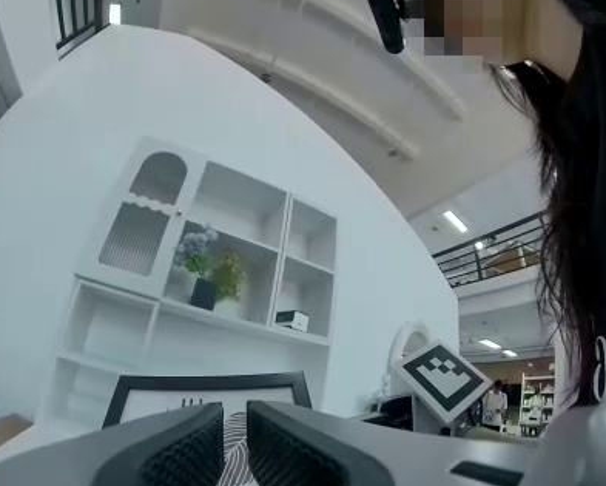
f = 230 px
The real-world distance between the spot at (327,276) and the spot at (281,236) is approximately 291 millimeters.
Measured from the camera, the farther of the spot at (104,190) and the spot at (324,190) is the spot at (324,190).
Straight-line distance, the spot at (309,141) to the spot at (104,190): 1496 millimeters.
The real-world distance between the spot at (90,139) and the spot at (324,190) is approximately 1512 millimeters.
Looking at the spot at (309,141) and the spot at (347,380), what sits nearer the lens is the spot at (347,380).
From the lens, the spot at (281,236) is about 1015 millimeters away.
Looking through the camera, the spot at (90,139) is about 943 millimeters away.
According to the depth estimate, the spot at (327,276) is 1107 millimeters from the camera.
